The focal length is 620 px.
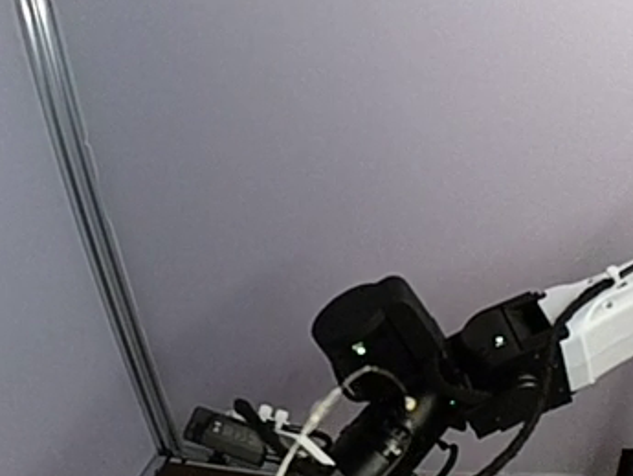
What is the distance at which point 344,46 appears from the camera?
64.8cm

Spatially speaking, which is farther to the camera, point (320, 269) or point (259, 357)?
point (259, 357)

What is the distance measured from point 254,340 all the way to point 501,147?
42.1 centimetres

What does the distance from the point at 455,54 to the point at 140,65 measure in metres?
0.377

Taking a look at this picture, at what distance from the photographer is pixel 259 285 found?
0.802 metres

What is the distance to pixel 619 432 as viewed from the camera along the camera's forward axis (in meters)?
0.748

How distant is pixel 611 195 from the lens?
634 mm

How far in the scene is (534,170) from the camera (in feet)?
2.126

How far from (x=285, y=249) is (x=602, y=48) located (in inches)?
17.35

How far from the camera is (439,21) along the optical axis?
2.004 ft

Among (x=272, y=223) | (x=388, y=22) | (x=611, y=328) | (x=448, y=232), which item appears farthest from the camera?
(x=272, y=223)

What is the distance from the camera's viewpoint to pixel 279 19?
2.142ft

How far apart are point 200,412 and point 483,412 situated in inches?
7.23

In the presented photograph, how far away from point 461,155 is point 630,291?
30.6 centimetres

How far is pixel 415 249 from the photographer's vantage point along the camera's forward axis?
723 mm

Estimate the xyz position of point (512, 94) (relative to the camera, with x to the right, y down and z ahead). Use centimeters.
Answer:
(20.9, -14.9, 62.1)

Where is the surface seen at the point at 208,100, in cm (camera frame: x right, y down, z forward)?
(-12.8, -16.4, 71.5)

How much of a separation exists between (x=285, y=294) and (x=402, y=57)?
1.104ft

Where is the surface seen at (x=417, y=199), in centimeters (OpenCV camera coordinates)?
(11.5, -4.3, 69.8)

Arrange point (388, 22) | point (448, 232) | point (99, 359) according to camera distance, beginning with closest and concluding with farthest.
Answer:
1. point (388, 22)
2. point (448, 232)
3. point (99, 359)

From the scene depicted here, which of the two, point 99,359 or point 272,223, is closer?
point 272,223

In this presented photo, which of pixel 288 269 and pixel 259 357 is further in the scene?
pixel 259 357

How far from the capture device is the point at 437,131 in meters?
0.660
